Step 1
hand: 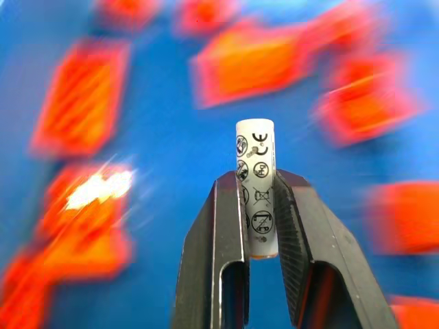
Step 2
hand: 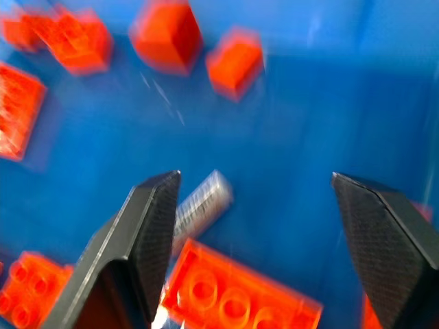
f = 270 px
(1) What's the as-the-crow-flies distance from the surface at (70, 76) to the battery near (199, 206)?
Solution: 15.2 centimetres
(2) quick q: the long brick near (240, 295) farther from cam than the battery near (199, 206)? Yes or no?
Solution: no
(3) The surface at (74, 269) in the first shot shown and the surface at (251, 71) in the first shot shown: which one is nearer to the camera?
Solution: the surface at (74, 269) in the first shot shown
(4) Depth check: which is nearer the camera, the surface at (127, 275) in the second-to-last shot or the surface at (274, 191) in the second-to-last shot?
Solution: the surface at (274, 191) in the second-to-last shot
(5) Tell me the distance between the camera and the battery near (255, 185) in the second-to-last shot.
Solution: 9.1 centimetres
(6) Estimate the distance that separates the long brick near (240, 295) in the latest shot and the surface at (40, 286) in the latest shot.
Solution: 10.2 centimetres
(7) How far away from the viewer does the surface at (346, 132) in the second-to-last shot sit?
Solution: 15.0 centimetres
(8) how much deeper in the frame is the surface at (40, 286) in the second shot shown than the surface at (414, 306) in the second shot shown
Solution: 7.1 centimetres
